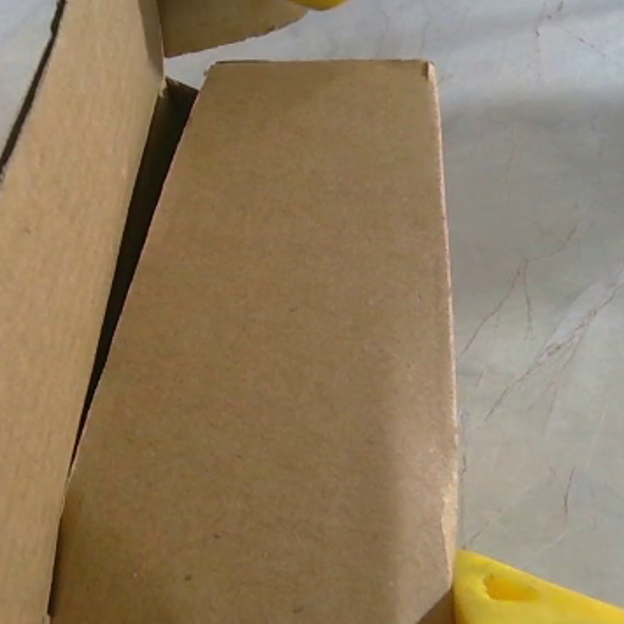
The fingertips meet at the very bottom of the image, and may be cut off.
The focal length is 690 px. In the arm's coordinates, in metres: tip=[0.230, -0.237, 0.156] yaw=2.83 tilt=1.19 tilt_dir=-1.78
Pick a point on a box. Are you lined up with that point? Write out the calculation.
Box: pixel (235, 598)
Where the gripper would land if lowered vertically: (241, 602)
Gap right in the image ≈ 0.004 m
Gap up in the image ≈ -0.006 m
Image right, in the arm's axes = (cos(yaw), sin(yaw)) = (cos(2.83), sin(2.83)) = (-0.952, 0.307)
Image up, in the arm's axes = (-sin(yaw), cos(yaw)) = (-0.307, -0.952)
Move = gap right × image right + gap up × image up = 0.004 × (-0.952, 0.307) + (-0.006) × (-0.307, -0.952) = (-0.002, 0.007) m
New position = tip + move = (0.230, -0.237) + (-0.002, 0.007) = (0.228, -0.230) m
Length of the move = √((-0.002)² + 0.007²) = 0.007 m
Lined up (within 0.02 m)? 0.007 < 0.02, so yes
